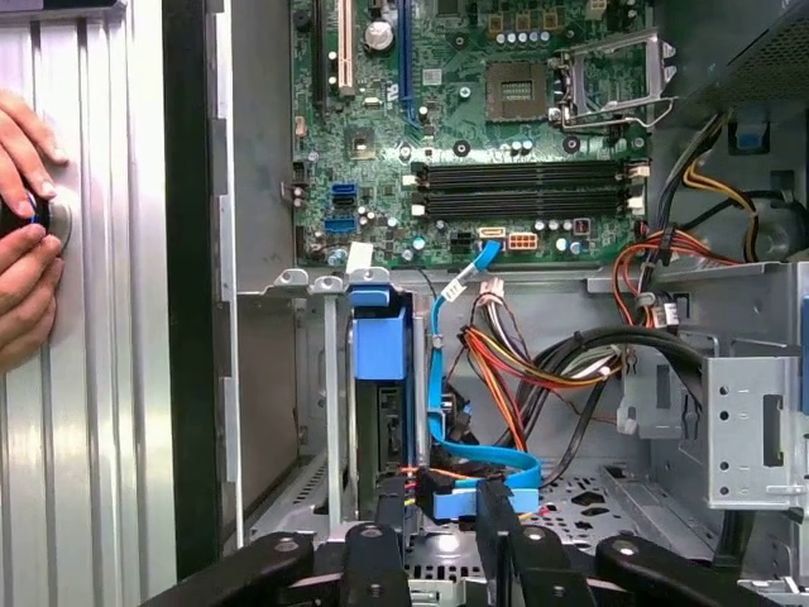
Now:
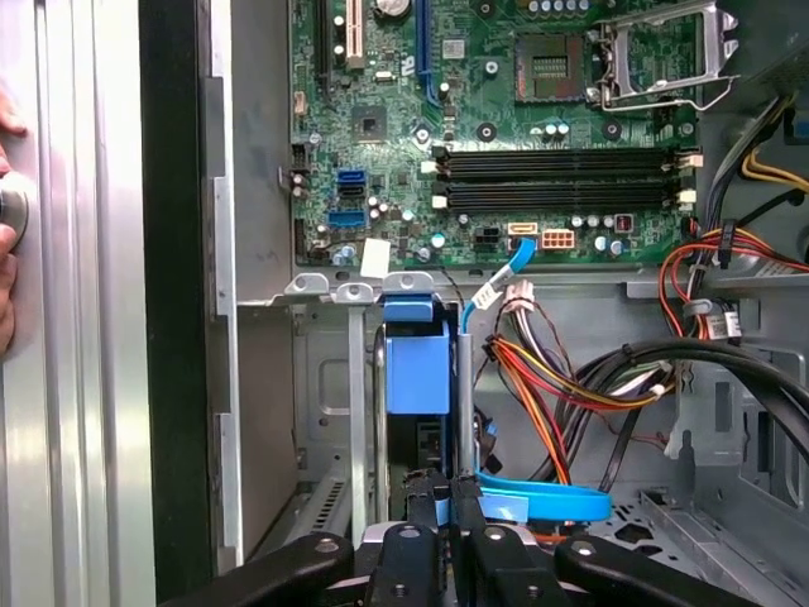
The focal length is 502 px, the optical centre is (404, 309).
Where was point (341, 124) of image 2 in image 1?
[336, 143]
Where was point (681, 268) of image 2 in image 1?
[634, 266]
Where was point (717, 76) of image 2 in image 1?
[659, 97]
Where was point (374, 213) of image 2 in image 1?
[363, 220]
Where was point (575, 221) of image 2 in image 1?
[538, 225]
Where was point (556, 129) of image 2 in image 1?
[521, 145]
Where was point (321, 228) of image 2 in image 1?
[318, 233]
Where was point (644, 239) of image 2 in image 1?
[601, 240]
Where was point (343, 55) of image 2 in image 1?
[336, 84]
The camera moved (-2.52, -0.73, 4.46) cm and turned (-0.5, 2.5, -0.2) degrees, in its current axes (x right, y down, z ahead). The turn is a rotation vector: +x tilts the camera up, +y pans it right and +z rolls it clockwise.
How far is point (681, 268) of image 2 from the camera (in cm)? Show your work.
In image 1: (634, 266)
Lens distortion: small
With the camera's turn undone = (634, 266) rotated by (0.5, -2.5, 0.2) degrees = (608, 263)
Parallax in x = 608 - 681 = -73 px
Pixels from centre = 608 - 404 = 204 px
Depth = (focal length * move right - pixels from centre * move ahead) / parallax = (502 * (-2.52) - 204 * 4.46) / (-73) = (-1265.04 - 909.84) / (-73) = -2174.88 / (-73) = 29.8 cm
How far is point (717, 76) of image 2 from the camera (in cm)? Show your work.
In image 1: (659, 97)
Lens distortion: small
With the camera's turn undone = (659, 97) rotated by (0.5, -2.5, 0.2) degrees = (634, 97)
Parallax in x = 634 - 717 = -83 px
Pixels from centre = 634 - 404 = 230 px
Depth = (focal length * move right - pixels from centre * move ahead) / parallax = (502 * (-2.52) - 230 * 4.46) / (-83) = (-1265.04 - 1025.8) / (-83) = -2290.84 / (-83) = 27.6 cm
